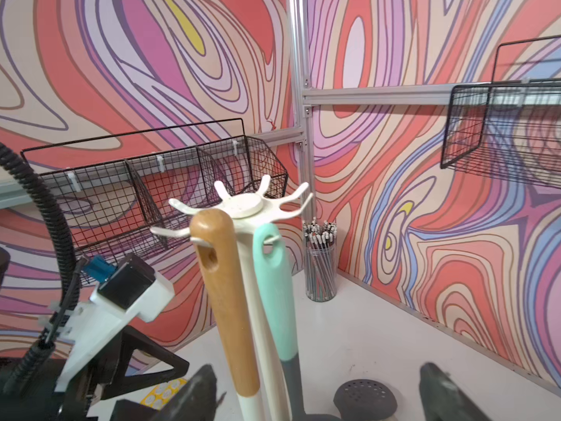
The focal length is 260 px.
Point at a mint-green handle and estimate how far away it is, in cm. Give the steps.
Location: (270, 264)
Opposite edges: (260, 295), (292, 289)
Apparent size = sqrt((292 - 260)**2 + (295 - 289)**2) = 33 px
Actual size ~ 1.9 cm
Depth = focal length * actual size / apparent size = 260 * 1.9 / 33 = 15.0 cm
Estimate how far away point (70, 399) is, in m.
0.18
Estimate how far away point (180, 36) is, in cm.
47.5
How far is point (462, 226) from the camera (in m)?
0.53
